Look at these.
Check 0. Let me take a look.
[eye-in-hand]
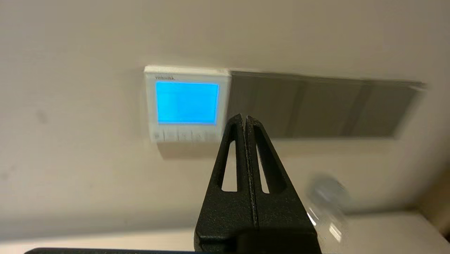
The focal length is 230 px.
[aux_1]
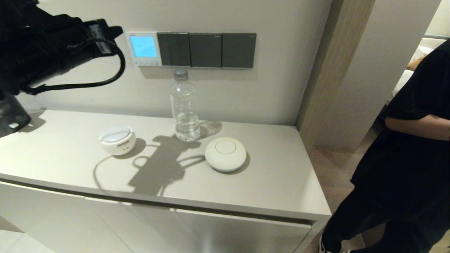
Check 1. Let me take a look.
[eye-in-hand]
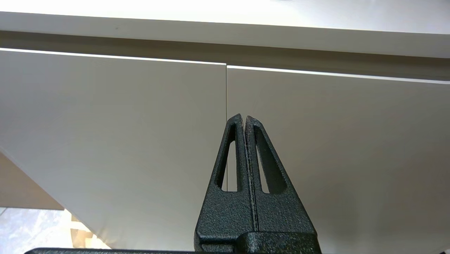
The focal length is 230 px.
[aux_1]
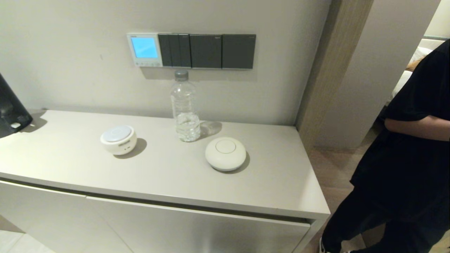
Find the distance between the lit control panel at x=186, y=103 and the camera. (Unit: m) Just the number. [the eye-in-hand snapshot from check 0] 0.246
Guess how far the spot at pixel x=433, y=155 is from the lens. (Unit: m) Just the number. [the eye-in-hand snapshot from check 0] 0.374
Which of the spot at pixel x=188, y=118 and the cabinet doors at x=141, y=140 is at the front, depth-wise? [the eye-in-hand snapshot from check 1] spot at pixel x=188, y=118
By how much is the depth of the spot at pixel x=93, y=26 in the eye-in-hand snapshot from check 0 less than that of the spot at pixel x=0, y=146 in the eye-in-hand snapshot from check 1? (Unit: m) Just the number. 0.270
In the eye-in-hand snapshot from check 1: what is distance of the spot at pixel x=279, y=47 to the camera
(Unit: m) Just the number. 0.259
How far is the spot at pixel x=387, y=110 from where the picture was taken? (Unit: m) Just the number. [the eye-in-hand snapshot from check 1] 0.280
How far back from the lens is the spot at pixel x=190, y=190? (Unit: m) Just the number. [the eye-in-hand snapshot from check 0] 0.347
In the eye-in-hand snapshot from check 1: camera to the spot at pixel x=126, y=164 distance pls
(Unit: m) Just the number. 0.453
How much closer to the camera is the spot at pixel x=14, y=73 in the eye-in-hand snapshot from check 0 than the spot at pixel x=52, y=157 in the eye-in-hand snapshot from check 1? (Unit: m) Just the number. 0.255
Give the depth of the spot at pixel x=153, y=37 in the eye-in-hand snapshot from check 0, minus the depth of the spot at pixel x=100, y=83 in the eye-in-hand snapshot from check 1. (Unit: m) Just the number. -0.096
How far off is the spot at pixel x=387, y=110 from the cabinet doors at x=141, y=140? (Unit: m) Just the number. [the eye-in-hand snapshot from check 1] 0.368
